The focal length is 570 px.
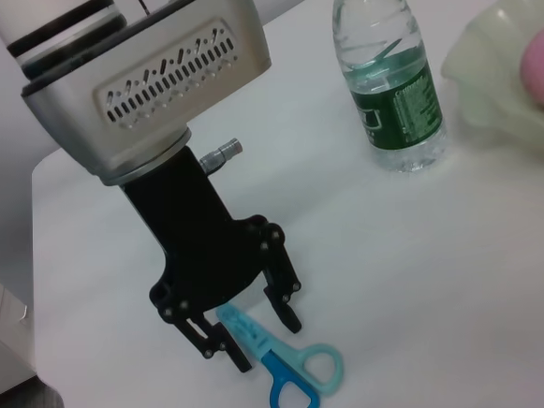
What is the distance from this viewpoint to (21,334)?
163.3 cm

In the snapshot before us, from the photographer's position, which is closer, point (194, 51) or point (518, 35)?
point (194, 51)

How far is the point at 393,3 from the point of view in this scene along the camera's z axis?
38.3 cm

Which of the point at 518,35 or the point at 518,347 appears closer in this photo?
the point at 518,347

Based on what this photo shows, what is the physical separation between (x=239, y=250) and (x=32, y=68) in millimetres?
144

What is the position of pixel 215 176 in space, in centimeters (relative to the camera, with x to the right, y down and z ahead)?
(-5.7, -2.8, 57.1)

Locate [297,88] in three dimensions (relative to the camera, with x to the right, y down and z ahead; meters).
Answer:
(0.028, -0.129, 0.631)

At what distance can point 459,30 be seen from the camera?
578 millimetres

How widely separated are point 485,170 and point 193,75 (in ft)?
0.833

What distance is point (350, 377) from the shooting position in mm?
345

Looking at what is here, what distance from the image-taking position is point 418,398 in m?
0.318

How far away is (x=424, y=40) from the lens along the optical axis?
0.592m

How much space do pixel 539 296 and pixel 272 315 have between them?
174 millimetres

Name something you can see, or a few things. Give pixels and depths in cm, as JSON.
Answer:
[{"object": "scissors", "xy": [290, 375], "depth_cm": 35.5}, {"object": "bottle", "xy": [389, 85], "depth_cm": 40.0}]

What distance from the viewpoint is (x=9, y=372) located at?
158.8 centimetres

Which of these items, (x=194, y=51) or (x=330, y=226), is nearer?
(x=194, y=51)

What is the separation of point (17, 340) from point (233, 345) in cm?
143.9

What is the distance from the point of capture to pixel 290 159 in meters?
0.537
